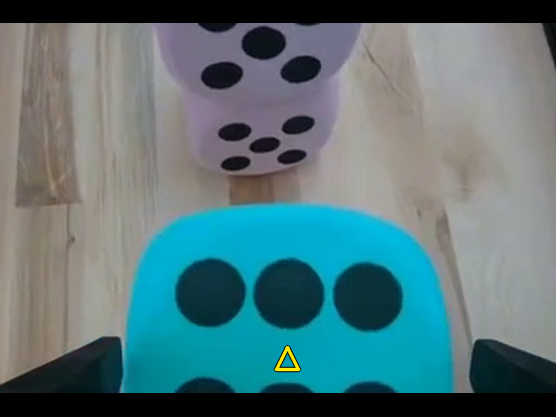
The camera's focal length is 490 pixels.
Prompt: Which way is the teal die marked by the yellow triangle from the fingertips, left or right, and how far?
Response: 0.1 inches left

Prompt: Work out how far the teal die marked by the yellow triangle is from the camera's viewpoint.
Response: Around 4.5 inches

